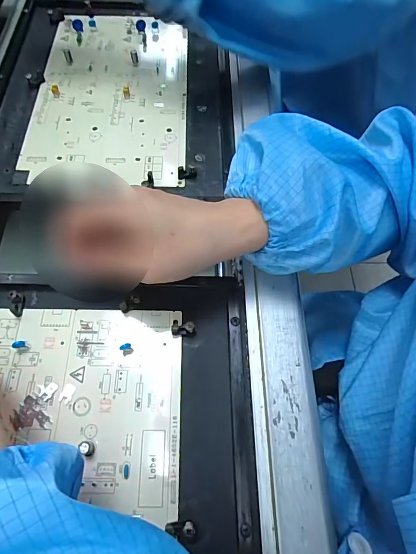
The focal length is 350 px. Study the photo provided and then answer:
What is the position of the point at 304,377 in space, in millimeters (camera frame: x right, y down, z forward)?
(73, 76, 279)

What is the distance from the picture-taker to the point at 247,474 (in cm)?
25.1

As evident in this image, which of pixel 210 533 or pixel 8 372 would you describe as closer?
pixel 210 533

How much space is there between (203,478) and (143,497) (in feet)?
0.14

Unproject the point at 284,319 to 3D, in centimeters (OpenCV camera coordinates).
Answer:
(6.2, 3.4, 29.5)

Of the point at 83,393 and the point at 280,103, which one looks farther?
the point at 280,103

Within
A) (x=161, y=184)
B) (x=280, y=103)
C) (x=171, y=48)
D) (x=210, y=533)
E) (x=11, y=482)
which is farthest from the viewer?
(x=280, y=103)

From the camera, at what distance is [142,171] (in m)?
0.36

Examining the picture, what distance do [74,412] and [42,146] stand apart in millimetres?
264

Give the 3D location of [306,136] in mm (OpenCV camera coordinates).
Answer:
(83, -119, 295)

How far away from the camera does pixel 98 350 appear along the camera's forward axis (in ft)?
0.93

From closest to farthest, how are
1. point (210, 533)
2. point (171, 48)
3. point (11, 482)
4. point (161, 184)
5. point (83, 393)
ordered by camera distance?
point (11, 482) < point (210, 533) < point (83, 393) < point (161, 184) < point (171, 48)

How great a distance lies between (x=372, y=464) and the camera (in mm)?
273

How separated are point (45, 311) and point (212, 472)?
17.9cm

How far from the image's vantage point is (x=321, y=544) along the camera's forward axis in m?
0.24

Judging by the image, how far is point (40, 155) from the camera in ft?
1.16

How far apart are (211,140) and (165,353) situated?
0.24 m

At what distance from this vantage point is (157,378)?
27.8cm

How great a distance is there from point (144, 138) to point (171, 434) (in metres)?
0.29

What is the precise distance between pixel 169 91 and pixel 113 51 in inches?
4.00

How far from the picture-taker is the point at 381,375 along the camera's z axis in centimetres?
27.5

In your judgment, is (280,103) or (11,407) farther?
(280,103)

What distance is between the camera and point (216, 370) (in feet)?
0.93
